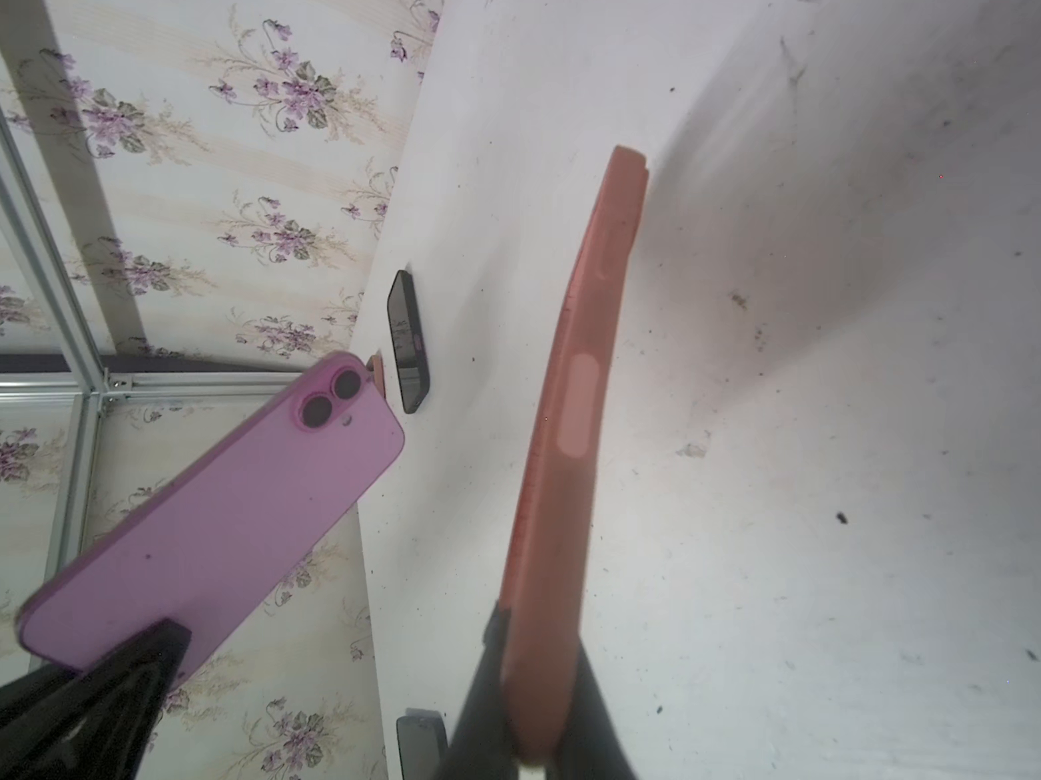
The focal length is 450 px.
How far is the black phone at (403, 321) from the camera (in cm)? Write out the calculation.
Real size: about 15.4 cm
Edges: (395, 274), (418, 406)
Size in the image = sqrt((418 - 395)^2 + (406 - 274)^2) = 134 px
Depth = focal length * real size / size in the image = 450 * 15.4 / 134 = 51.7 cm
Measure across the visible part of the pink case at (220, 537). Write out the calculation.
Real size: about 6.6 cm
Edges: (173, 480), (267, 593)
Size in the image = sqrt((267 - 173)^2 + (593 - 480)^2) = 147 px
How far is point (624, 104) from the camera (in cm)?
23.1
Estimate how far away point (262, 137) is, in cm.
54.6
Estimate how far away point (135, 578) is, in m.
0.170
